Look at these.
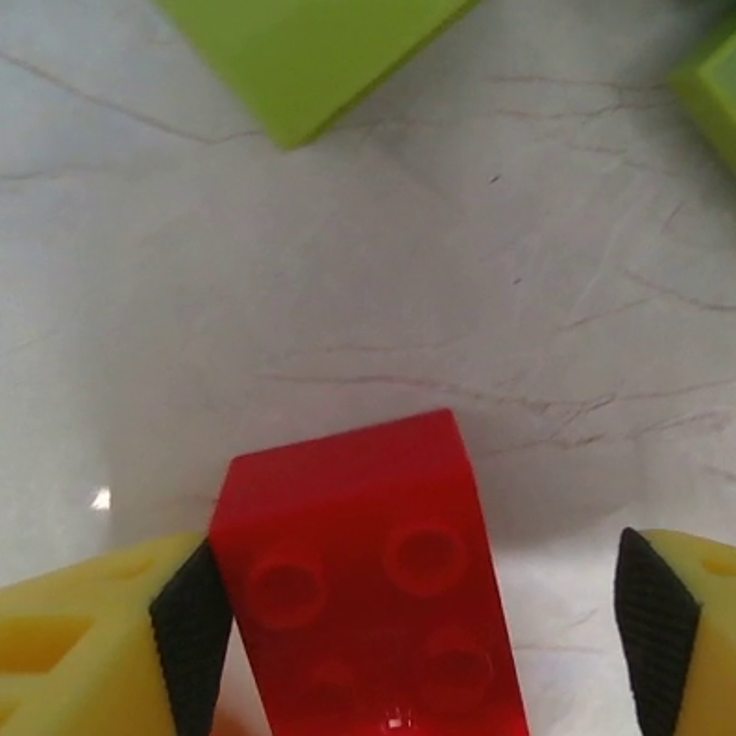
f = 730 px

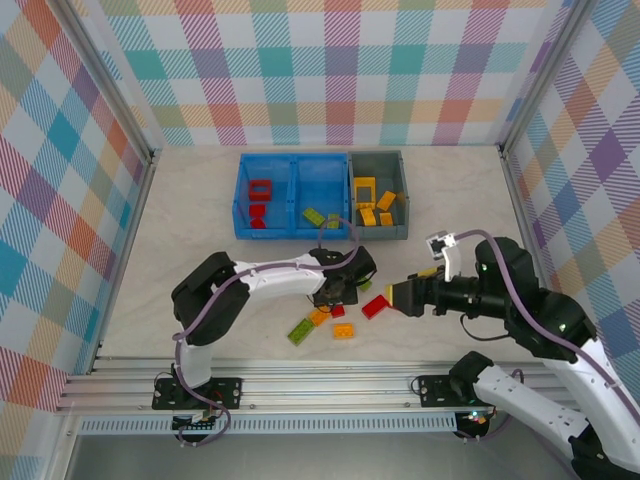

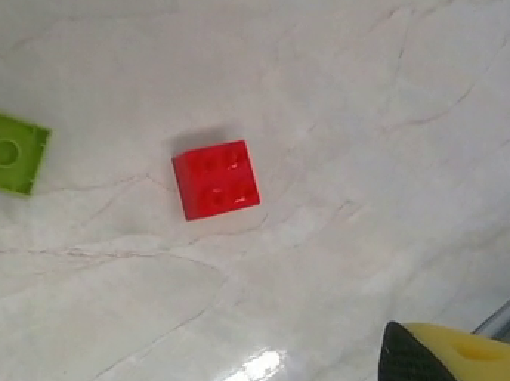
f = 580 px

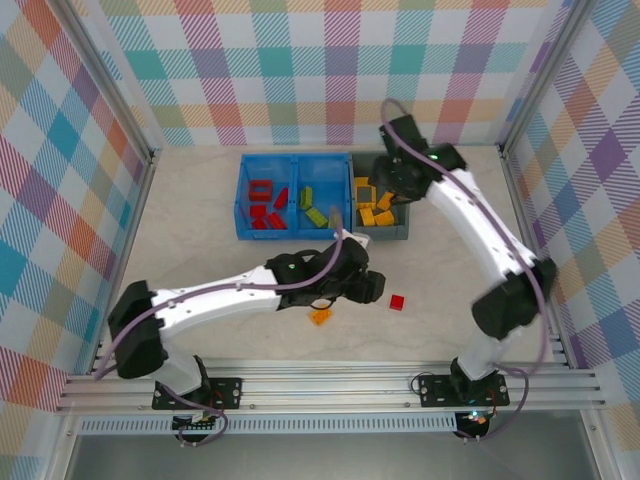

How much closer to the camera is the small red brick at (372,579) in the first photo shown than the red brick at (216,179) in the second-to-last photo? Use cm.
18.3

